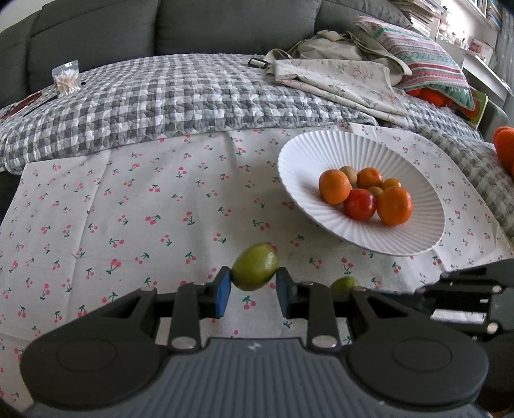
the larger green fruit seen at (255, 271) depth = 14.0 cm
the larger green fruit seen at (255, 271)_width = 3.4 cm
